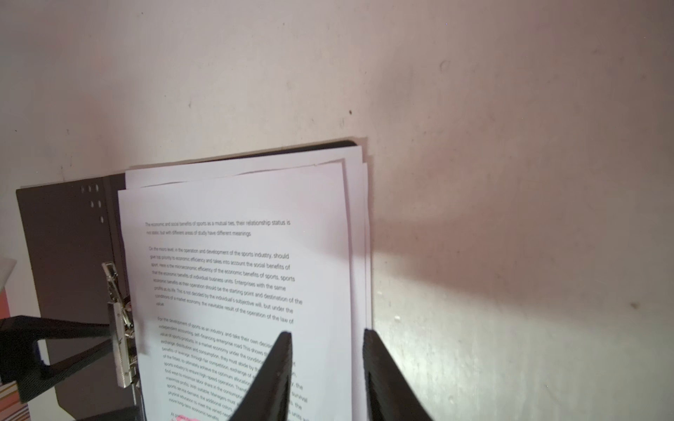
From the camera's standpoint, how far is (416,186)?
10.9cm

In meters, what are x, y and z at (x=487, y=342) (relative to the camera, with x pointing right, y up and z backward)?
(0.070, -0.054, -0.103)

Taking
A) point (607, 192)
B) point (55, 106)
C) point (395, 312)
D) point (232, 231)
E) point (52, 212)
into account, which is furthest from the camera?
point (52, 212)

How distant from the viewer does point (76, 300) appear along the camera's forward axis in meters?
0.29

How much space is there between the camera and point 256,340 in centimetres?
16.3

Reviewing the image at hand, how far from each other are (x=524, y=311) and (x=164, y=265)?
0.24 metres

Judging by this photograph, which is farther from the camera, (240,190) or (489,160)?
(240,190)

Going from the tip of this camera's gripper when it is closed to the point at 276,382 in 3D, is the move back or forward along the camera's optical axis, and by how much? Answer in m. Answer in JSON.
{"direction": "back", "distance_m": 0.027}

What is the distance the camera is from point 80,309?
286 mm

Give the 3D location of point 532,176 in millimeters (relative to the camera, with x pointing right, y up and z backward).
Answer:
(79, 12, -91)

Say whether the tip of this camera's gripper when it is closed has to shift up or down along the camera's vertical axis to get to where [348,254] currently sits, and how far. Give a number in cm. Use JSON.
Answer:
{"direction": "up", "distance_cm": 2.8}

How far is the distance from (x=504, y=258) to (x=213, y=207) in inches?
6.65

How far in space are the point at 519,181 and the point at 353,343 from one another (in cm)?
10.8

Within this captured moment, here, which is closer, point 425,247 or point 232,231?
point 425,247

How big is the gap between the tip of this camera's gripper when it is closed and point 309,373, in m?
0.07

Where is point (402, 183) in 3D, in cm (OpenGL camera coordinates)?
(3.6, 1.2, -11.1)

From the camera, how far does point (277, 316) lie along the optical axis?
0.501ft

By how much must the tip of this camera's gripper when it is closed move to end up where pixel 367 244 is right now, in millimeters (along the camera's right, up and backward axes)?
(22, 34, -27)

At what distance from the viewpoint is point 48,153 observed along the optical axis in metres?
0.28

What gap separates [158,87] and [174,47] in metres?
0.03

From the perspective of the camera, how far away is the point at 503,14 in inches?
3.50

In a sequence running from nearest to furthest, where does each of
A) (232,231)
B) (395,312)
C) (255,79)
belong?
1. (395,312)
2. (255,79)
3. (232,231)

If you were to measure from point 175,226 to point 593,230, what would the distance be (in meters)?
0.24

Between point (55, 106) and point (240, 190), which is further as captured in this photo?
point (55, 106)

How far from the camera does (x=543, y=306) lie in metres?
0.09

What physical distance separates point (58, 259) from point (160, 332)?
8.36 inches

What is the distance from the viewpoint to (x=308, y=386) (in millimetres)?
149
